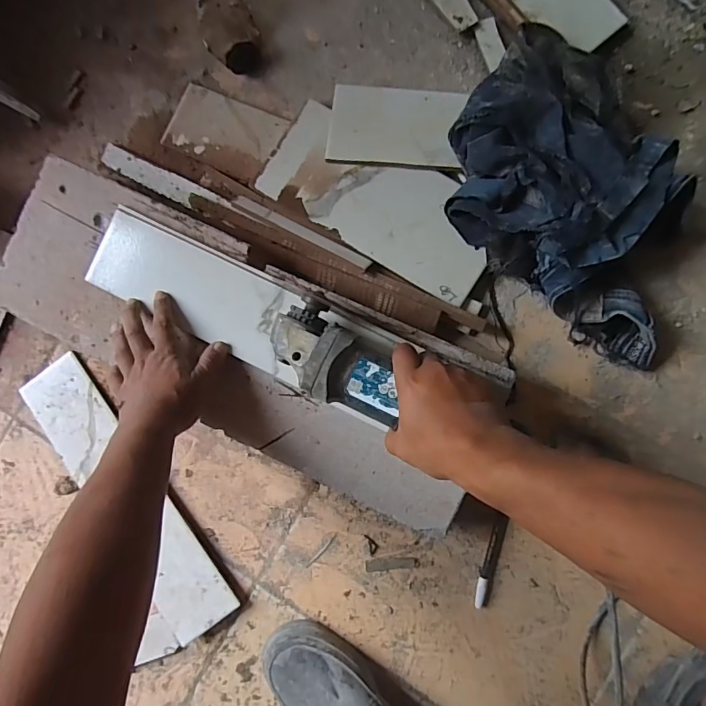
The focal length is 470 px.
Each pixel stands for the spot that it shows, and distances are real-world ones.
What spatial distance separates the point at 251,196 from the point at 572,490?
0.491 m

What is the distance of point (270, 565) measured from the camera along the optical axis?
593 mm

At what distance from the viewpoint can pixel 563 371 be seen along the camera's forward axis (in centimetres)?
55.8

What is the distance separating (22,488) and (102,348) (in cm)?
25.8

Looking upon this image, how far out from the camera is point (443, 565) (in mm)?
565

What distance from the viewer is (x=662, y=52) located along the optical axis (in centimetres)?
54.9

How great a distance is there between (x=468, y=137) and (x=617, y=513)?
15.61 inches

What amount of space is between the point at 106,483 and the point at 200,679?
0.404 meters

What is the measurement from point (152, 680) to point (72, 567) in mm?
430

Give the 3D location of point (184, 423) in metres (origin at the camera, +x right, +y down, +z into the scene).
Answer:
(-0.165, 0.069, 0.457)

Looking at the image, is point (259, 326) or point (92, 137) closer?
point (259, 326)

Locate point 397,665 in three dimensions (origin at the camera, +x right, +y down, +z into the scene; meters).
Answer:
(0.054, 0.380, 0.567)

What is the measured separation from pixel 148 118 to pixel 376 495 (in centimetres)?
55.3

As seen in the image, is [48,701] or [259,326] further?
[259,326]

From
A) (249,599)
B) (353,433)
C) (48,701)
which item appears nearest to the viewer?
(48,701)

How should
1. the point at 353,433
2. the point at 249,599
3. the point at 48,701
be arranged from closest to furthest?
the point at 48,701, the point at 353,433, the point at 249,599

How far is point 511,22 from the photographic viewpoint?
55.3cm

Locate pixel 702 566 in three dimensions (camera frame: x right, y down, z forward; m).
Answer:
(0.180, 0.110, 0.240)

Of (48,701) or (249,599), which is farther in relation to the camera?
(249,599)

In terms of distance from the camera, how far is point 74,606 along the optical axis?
0.276 meters

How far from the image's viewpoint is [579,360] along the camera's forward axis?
0.554 metres

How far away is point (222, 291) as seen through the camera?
51.4cm

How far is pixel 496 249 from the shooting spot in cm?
53.6
